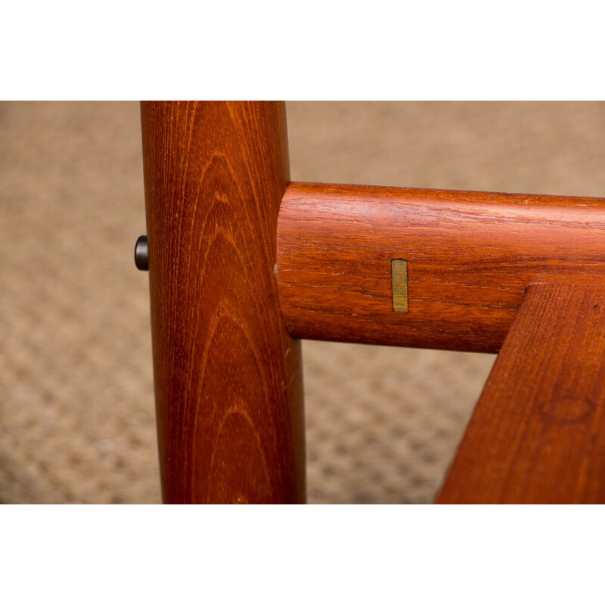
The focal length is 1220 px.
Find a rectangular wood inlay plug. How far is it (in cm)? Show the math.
Location: (399, 285)
Edges: (398, 260), (400, 312)
Span in pixels = √((400 - 398)² + (312 - 260)²) = 52 px
Actual span ≈ 1.4 cm
Depth = focal length · actual span / span in pixels = 1220 · 1.4 / 52 = 32.8 cm
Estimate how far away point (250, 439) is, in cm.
35.2
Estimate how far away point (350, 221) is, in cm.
32.4
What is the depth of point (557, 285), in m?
0.31
